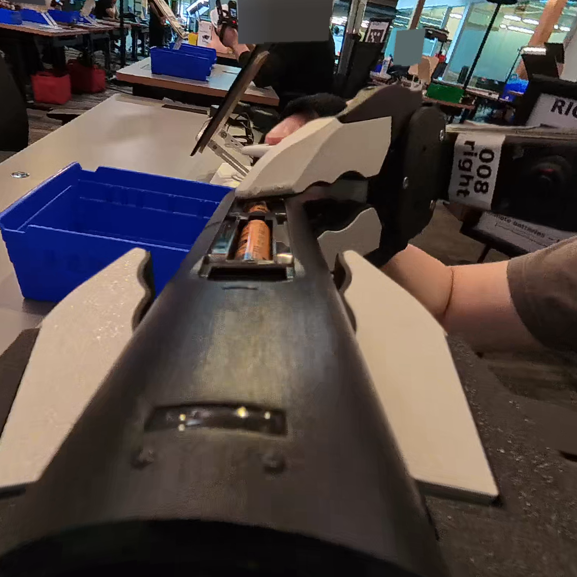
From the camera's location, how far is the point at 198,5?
476.2 centimetres

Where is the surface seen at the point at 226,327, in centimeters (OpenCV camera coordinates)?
(-1.2, 0.7, 7.0)

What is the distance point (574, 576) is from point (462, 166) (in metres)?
0.217

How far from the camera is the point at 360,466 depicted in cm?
5.2

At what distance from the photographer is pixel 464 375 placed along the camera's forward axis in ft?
0.282

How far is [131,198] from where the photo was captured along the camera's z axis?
1.830 feet

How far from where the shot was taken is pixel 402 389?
81 mm

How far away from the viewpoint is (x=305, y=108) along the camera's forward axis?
8.82 inches

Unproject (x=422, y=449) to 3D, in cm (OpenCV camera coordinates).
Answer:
(2.2, 2.7, 7.0)

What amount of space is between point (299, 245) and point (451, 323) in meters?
0.397

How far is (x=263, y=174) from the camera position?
0.152 meters

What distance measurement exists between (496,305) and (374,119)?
315mm

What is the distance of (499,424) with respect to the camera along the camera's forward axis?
3.00 inches

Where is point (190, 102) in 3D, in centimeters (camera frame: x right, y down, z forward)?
(-47.9, -91.1, 182.0)

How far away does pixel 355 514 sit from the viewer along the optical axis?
4.8 centimetres

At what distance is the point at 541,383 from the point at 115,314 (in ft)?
6.499
